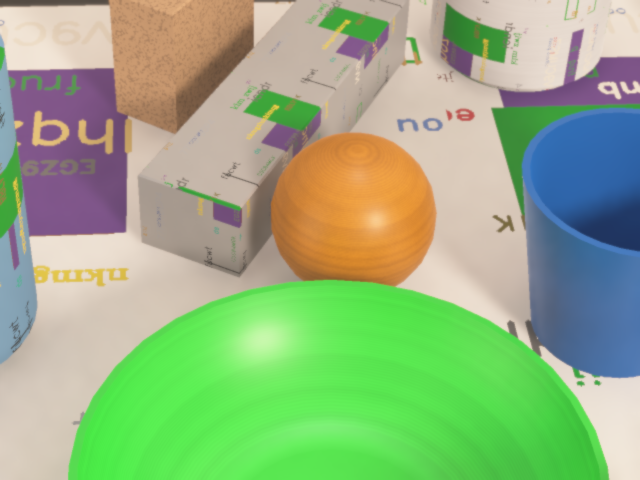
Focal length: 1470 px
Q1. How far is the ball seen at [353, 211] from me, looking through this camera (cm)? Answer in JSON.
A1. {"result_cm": 55.8}

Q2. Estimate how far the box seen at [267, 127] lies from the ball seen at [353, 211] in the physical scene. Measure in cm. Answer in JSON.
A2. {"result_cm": 8.3}

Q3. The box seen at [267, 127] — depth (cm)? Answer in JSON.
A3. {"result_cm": 62.4}

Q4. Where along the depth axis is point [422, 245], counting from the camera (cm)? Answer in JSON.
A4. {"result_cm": 57.6}

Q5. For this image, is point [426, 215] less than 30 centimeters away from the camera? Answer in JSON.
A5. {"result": false}

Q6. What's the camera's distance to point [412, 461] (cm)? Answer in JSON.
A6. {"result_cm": 53.6}

